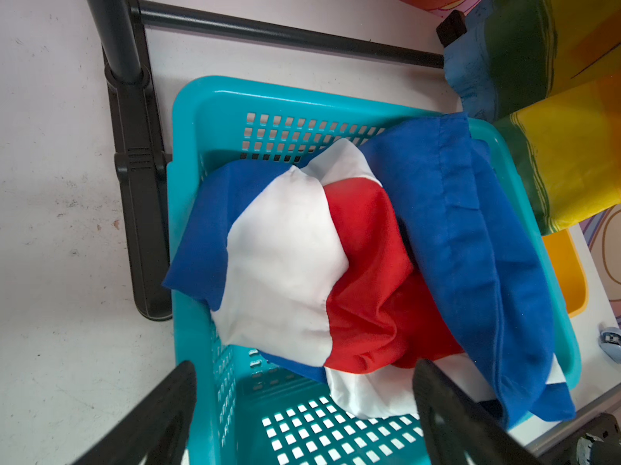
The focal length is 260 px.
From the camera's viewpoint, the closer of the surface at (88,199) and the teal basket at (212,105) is the teal basket at (212,105).
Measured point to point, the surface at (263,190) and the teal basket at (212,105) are 6.8 centimetres apart.
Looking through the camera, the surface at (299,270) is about 18.0 centimetres away.
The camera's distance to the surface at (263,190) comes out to 17.5 centimetres.
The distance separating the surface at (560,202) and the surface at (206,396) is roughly 36.3 centimetres.
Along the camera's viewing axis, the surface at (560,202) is 27.8 centimetres out.
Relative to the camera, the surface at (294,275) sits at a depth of 17.9 centimetres.
